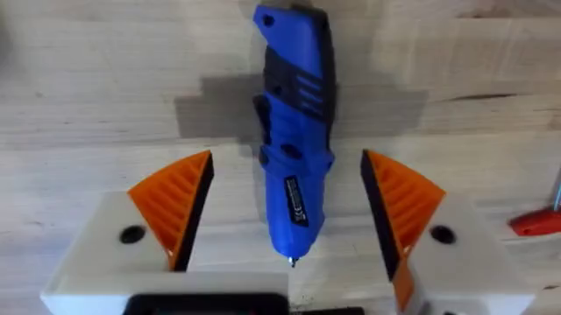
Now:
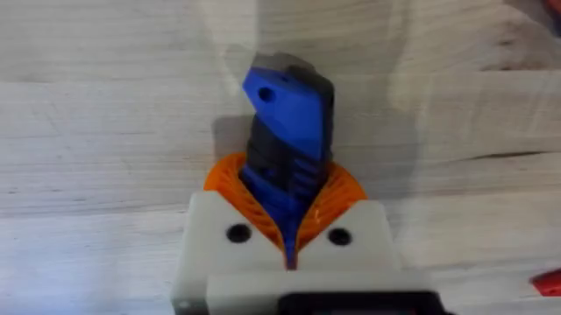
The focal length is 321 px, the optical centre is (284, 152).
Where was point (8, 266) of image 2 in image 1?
[55, 195]
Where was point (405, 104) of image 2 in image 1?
[395, 47]
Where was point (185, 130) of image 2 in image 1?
[214, 67]
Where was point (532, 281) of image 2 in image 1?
[510, 223]
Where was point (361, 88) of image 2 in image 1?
[359, 32]
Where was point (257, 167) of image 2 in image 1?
[272, 88]
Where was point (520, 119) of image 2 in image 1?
[491, 63]
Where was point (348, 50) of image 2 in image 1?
out of view
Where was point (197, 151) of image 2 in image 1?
[223, 87]
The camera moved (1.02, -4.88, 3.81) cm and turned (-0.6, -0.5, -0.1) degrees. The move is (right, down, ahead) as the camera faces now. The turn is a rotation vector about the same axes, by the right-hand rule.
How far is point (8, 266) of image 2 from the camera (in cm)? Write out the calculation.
Match in image 1: (55, 195)
Lens distortion: small
With the camera's turn undone = (55, 195) rotated by (0.6, 0.5, 0.1) degrees = (59, 191)
Disparity in y = 191 - 266 = -75 px
Pixels from centre = 191 - 152 = 39 px
Depth = (focal length × move down - pixels from centre × move ahead) / disparity = (321 × (-4.88) - 39 × 3.81) / (-75) = (-1566.48 - 148.59) / (-75) = -1715.07 / (-75) = 22.9 cm
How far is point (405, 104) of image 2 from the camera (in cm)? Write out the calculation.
Match in image 1: (395, 47)
Lens distortion: small
With the camera's turn undone = (395, 47) rotated by (0.6, 0.5, 0.1) degrees = (399, 43)
Disparity in y = 43 - 104 = -61 px
Pixels from centre = 43 - 152 = -109 px
Depth = (focal length × move down - pixels from centre × move ahead) / disparity = (321 × (-4.88) - (-109) × 3.81) / (-61) = (-1566.48 - (-415.29)) / (-61) = -1151.19 / (-61) = 18.9 cm
